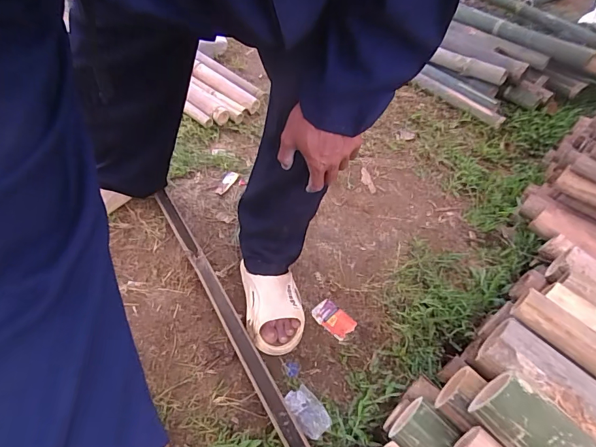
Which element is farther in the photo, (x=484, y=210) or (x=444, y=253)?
(x=484, y=210)

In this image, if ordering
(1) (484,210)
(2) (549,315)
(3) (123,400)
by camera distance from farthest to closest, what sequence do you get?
(1) (484,210), (2) (549,315), (3) (123,400)

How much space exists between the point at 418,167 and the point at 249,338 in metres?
0.835

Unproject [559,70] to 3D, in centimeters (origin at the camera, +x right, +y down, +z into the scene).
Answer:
(105.0, -61.6, 171.3)

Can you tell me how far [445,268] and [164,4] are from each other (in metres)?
0.817

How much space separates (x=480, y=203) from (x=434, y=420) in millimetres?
840

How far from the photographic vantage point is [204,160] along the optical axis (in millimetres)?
1196

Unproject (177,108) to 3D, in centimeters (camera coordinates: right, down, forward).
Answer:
(-24.6, -23.3, 79.6)

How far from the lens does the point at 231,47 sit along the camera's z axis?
1628 millimetres

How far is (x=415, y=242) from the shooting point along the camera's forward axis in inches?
41.19

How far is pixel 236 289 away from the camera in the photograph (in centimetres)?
88.2

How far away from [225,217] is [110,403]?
0.779 metres

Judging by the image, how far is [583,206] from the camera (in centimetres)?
99.8

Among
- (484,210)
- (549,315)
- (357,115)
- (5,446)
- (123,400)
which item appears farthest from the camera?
(484,210)

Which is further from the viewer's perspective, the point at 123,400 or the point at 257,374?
the point at 257,374

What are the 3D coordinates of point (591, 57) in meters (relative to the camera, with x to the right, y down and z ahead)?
(1.192, -0.676, 1.742)

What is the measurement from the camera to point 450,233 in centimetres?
111.1

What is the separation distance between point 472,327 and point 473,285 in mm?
148

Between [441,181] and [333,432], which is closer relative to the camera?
[333,432]

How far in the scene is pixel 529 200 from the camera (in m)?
1.075

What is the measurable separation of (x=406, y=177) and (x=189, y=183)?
0.665 meters

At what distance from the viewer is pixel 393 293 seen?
92.7 centimetres

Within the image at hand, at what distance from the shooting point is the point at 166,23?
21.38 inches
